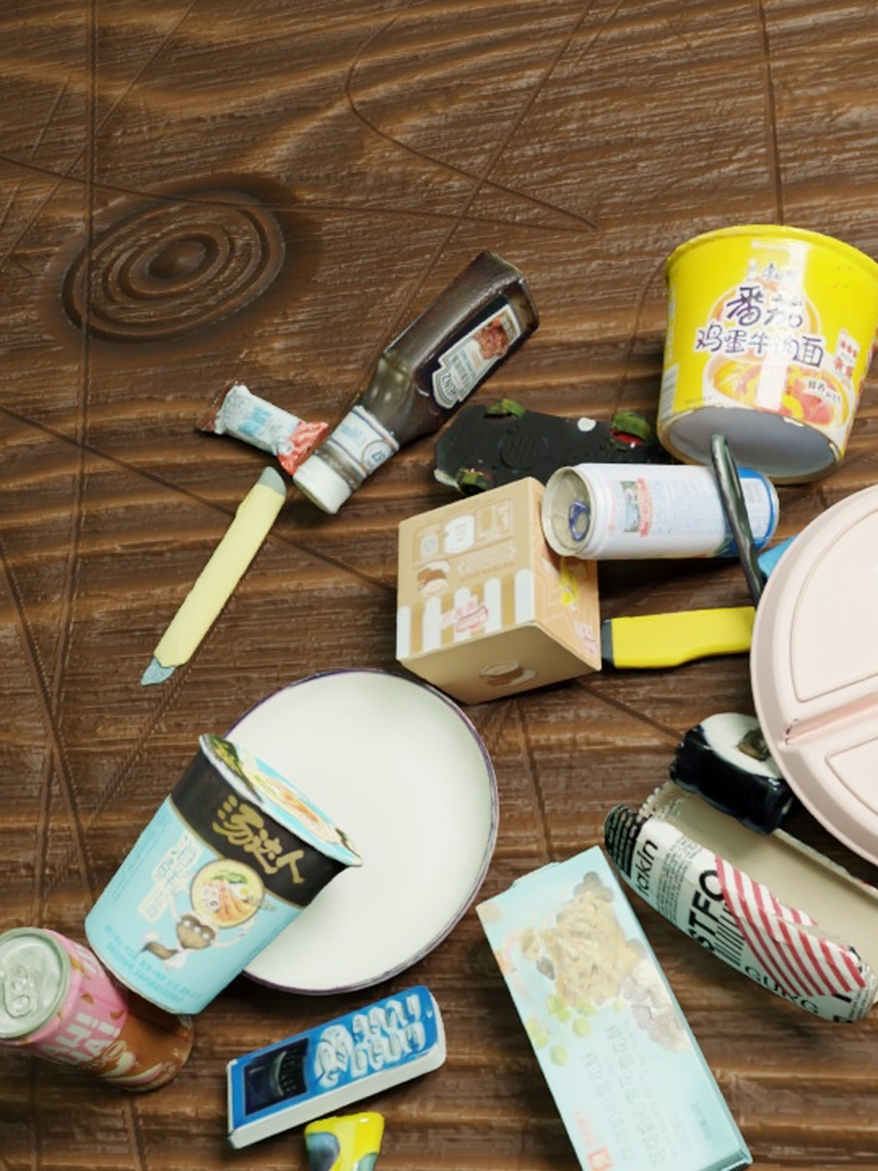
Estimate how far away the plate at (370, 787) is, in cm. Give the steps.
Opposite edges: (356, 670), (356, 991)
True size: about 18.5 cm
Apparent size = 991 - 670 = 321 px
Focal length: about 1490 px
Depth = focal length * true size / apparent size = 1490 * 18.5 / 321 = 85.9 cm
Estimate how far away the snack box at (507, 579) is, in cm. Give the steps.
Opposite edges: (498, 487), (498, 699)
True size: about 12.4 cm
Apparent size = 699 - 487 = 212 px
Depth = focal length * true size / apparent size = 1490 * 12.4 / 212 = 87.2 cm
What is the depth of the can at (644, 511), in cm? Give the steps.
Opposite edges: (540, 511), (778, 511)
True size: about 13.5 cm
Apparent size = 778 - 540 = 238 px
Depth = focal length * true size / apparent size = 1490 * 13.5 / 238 = 84.5 cm
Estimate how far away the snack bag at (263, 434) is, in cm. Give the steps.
Opposite edges: (214, 403), (313, 452)
True size: about 7.5 cm
Apparent size = sqrt((313 - 214)^2 + (452 - 403)^2) = 110 px
Depth = focal length * true size / apparent size = 1490 * 7.5 / 110 = 101.6 cm
